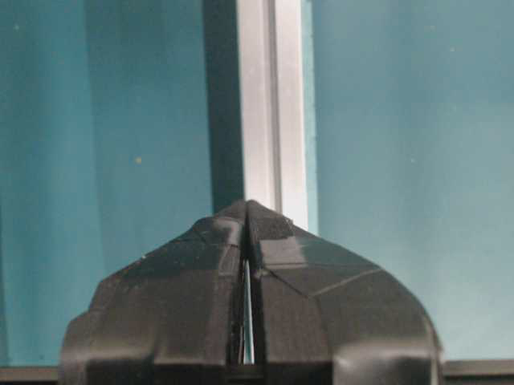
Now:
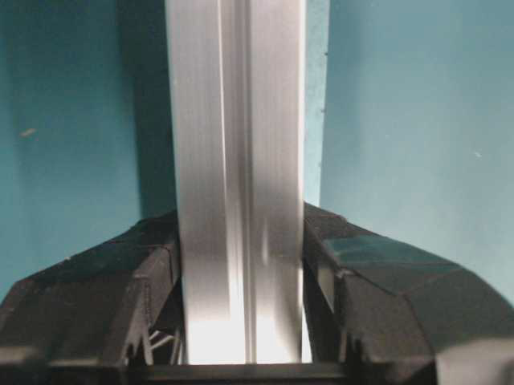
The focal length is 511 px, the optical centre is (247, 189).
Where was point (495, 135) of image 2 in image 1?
[431, 152]
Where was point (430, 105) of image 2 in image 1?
[387, 135]
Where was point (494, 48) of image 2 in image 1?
[423, 98]
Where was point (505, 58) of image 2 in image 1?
[430, 104]
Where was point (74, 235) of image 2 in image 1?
[164, 226]
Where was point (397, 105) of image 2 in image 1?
[366, 135]
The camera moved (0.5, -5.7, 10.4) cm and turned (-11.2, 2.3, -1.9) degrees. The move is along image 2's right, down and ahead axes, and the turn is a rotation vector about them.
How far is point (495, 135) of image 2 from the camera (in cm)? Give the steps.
Same point in image 1: (431, 152)
Lens distortion: small
Corrected for the turn = (431, 152) rotated by (11.2, -2.3, 1.9) degrees = (416, 56)
Disparity in x = 416 − 495 = -79 px
Pixels from centre = 416 − 247 = 169 px
Depth = (focal length × move right − pixels from centre × move ahead) / disparity = (511 × 0.5 − 169 × 10.4) / (-79) = (255.5 − 1757.6) / (-79) = -1502.1 / (-79) = 19.0 cm
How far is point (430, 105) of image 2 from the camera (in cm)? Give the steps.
Same point in image 1: (387, 135)
Lens distortion: small
Corrected for the turn = (387, 135) rotated by (11.2, -2.3, 1.9) degrees = (374, 36)
Disparity in y = 36 − 105 = -69 px
Pixels from centre = 36 − 189 = -153 px
Depth = (focal length × move down − pixels from centre × move ahead) / disparity = (511 × (-5.7) − (-153) × 10.4) / (-69) = (-2912.7 − (-1591.2)) / (-69) = -1321.5 / (-69) = 19.2 cm
